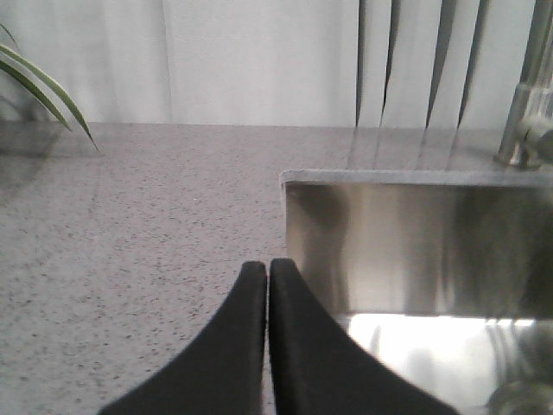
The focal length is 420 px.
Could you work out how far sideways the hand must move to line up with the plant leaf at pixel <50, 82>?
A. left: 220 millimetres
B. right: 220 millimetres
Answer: A
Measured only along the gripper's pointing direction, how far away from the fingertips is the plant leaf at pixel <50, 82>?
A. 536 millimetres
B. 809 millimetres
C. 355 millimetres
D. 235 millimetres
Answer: C
